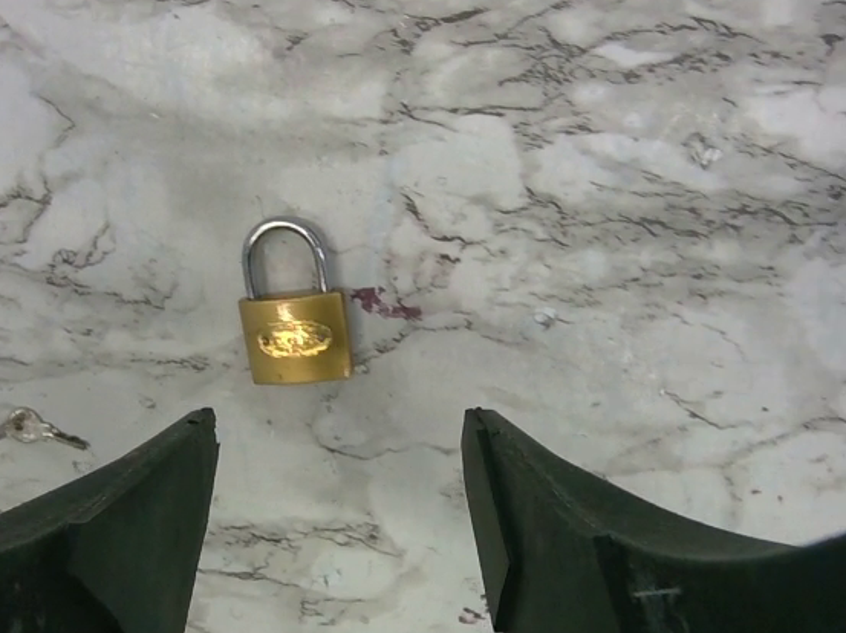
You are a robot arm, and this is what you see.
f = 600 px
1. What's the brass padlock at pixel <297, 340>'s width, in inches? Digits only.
1.5
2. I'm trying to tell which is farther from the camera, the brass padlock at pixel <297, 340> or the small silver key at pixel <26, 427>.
small silver key
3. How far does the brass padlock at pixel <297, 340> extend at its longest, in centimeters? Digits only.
5.7
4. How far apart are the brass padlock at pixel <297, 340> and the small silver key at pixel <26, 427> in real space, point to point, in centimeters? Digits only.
13.0
